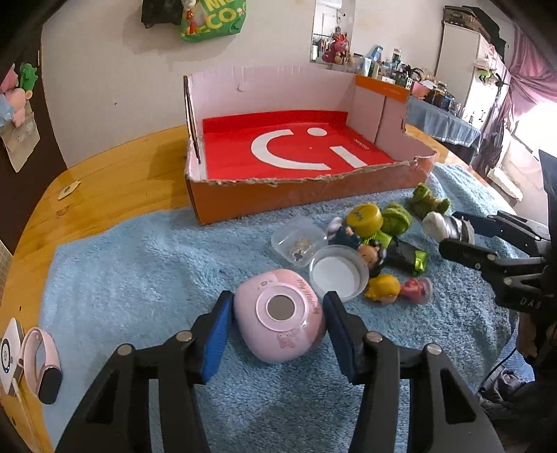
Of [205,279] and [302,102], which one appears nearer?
[205,279]

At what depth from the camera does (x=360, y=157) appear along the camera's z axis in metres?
0.270

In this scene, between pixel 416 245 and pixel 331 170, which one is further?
pixel 331 170

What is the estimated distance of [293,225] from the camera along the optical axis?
0.583 ft

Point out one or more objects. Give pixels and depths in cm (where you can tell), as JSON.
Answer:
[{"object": "yellow cap", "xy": [364, 216], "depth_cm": 16.5}, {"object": "blue fleece mat", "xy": [139, 279], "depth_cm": 13.9}, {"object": "smartwatch", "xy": [42, 362]}, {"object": "pink rounded case", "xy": [280, 315], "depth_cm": 10.3}, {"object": "orange cardboard box", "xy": [279, 199], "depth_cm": 17.4}, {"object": "clear lidded cup", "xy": [296, 240]}]

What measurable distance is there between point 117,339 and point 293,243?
154 millimetres

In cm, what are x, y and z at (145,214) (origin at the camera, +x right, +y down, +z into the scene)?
(-13.0, -2.6, 17.9)

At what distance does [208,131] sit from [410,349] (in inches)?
14.03

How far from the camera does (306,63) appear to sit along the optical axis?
1.019 m

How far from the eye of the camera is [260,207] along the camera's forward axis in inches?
7.01

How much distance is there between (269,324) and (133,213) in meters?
0.194

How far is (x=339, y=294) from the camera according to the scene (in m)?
0.139

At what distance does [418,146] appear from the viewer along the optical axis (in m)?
0.228

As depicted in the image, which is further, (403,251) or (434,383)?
(403,251)

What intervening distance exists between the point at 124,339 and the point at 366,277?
178mm

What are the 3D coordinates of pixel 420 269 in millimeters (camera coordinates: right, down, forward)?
(115, 23, 145)

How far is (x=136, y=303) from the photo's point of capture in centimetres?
12.7

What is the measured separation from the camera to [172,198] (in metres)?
0.208
